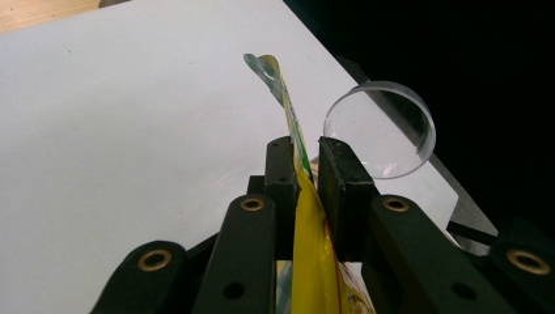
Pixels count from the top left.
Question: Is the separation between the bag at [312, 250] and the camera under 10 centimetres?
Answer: yep

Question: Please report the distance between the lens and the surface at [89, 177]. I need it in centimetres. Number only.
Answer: 24.8

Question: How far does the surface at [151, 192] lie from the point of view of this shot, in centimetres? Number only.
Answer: 26.5

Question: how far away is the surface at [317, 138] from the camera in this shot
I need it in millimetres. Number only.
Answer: 381

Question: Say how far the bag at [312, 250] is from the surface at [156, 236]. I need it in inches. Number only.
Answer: 8.4

